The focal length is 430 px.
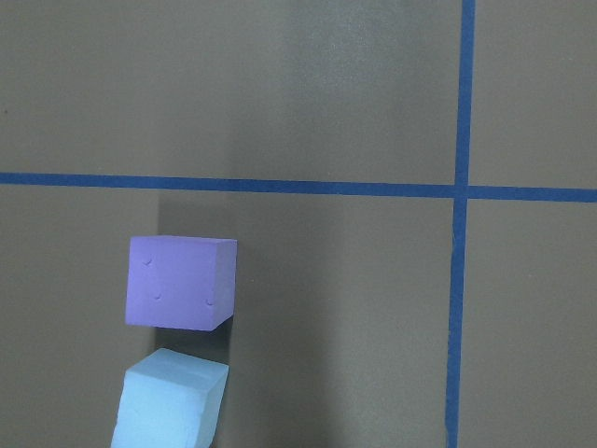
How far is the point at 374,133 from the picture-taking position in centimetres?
33.8

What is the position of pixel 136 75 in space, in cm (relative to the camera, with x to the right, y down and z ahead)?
(-13.5, -12.2, 35.8)

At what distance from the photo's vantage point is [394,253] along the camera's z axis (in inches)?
13.22

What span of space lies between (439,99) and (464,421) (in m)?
0.25

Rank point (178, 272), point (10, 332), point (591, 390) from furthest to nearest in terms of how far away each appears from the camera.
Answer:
point (10, 332), point (591, 390), point (178, 272)

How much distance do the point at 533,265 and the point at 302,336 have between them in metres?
0.18

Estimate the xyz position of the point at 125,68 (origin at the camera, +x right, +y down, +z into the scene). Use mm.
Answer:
(-144, -128, 359)

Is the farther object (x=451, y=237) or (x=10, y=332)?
(x=10, y=332)

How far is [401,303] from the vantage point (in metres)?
0.34

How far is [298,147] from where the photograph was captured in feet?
1.13

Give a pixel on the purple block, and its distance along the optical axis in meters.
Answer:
(179,283), 0.290 meters

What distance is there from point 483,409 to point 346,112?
25.2 cm

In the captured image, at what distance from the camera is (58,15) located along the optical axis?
0.36m

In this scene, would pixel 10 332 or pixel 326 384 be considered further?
pixel 10 332

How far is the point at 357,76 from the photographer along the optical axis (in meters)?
0.34

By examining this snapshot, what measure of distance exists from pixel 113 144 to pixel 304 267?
189 mm

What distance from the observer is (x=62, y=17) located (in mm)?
364

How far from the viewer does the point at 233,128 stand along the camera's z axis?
0.35 m

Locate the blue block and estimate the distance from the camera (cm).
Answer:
[170,402], 29.1 cm
